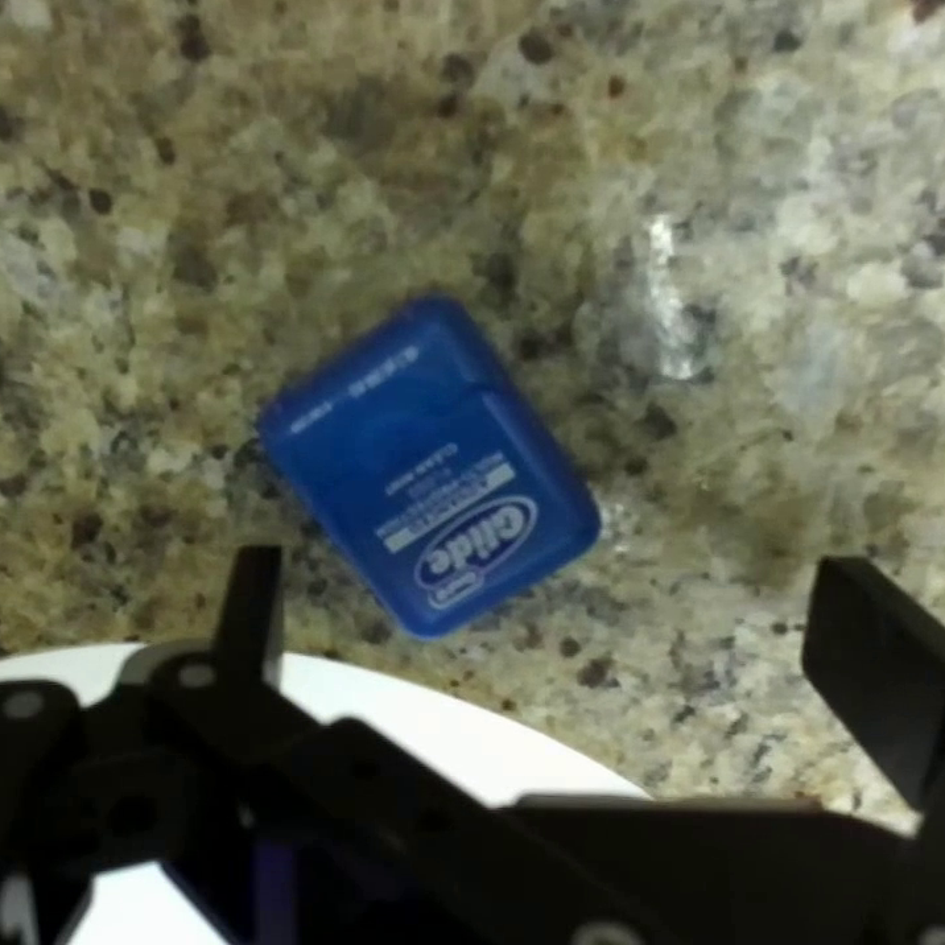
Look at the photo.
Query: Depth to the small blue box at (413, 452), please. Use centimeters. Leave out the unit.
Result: 15.4
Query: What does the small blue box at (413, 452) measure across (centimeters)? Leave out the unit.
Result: 3.9
